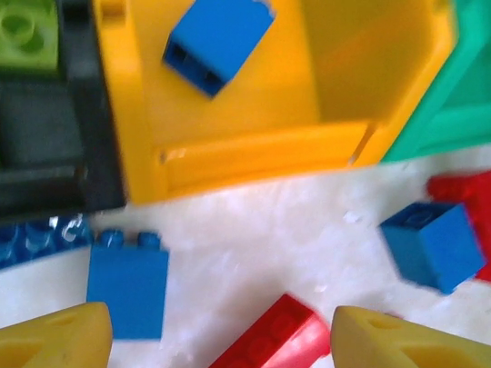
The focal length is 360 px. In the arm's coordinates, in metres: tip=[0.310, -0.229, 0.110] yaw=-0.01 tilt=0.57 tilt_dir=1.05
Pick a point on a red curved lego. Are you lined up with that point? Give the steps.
Red curved lego: pixel (475, 189)
Where the gripper would land: (166, 266)
Offset right in the image: about 0.162 m
Offset up in the image: about 0.041 m
Image right, in the arm's axes = (cos(yaw), sin(yaw)) = (cos(-0.01), sin(-0.01)) = (1.000, -0.010)
Image up, in the arm's axes = (-sin(yaw), cos(yaw)) = (0.010, 1.000)
Move = offset right * image right + offset up * image up = 0.162 * (1.000, -0.010) + 0.041 * (0.010, 1.000) = (0.162, 0.039) m
Target = tip + move = (0.310, -0.229) + (0.162, 0.039) = (0.472, -0.190) m
Distance to move = sqrt(0.162^2 + 0.039^2) = 0.167 m
Lined up (within 0.02 m)? 0.167 >= 0.02, so no
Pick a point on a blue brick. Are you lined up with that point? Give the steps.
Blue brick: pixel (128, 275)
Where the gripper would land: (166, 266)
Offset right in the image: about -0.020 m
Offset up in the image: about 0.002 m
Image right, in the arm's axes = (cos(yaw), sin(yaw)) = (cos(-0.01), sin(-0.01)) = (1.000, -0.010)
Image up, in the arm's axes = (-sin(yaw), cos(yaw)) = (0.010, 1.000)
Move = offset right * image right + offset up * image up = -0.020 * (1.000, -0.010) + 0.002 * (0.010, 1.000) = (-0.020, 0.002) m
Target = tip + move = (0.310, -0.229) + (-0.020, 0.002) = (0.290, -0.227) m
Distance to move = sqrt((-0.020)^2 + 0.002^2) = 0.02010 m
Lined up (within 0.02 m)? 0.02010 >= 0.02, so no
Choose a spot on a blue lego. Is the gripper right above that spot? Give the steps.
Blue lego: pixel (211, 43)
Where the gripper would land: (166, 266)
Offset right in the image: about 0.011 m
Offset up in the image: about 0.099 m
Image right, in the arm's axes = (cos(yaw), sin(yaw)) = (cos(-0.01), sin(-0.01)) = (1.000, -0.010)
Image up, in the arm's axes = (-sin(yaw), cos(yaw)) = (0.010, 1.000)
Move = offset right * image right + offset up * image up = 0.011 * (1.000, -0.010) + 0.099 * (0.010, 1.000) = (0.012, 0.099) m
Target = tip + move = (0.310, -0.229) + (0.012, 0.099) = (0.322, -0.130) m
Distance to move = sqrt(0.012^2 + 0.099^2) = 0.100 m
Lined up (within 0.02 m)? 0.100 >= 0.02, so no
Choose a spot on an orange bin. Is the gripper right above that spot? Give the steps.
Orange bin: pixel (355, 47)
Where the gripper would land: (166, 266)
Offset right in the image: about 0.078 m
Offset up in the image: about 0.104 m
Image right, in the arm's axes = (cos(yaw), sin(yaw)) = (cos(-0.01), sin(-0.01)) = (1.000, -0.010)
Image up, in the arm's axes = (-sin(yaw), cos(yaw)) = (0.010, 1.000)
Move = offset right * image right + offset up * image up = 0.078 * (1.000, -0.010) + 0.104 * (0.010, 1.000) = (0.079, 0.103) m
Target = tip + move = (0.310, -0.229) + (0.079, 0.103) = (0.389, -0.126) m
Distance to move = sqrt(0.079^2 + 0.103^2) = 0.130 m
Lined up (within 0.02 m)? 0.130 >= 0.02, so no
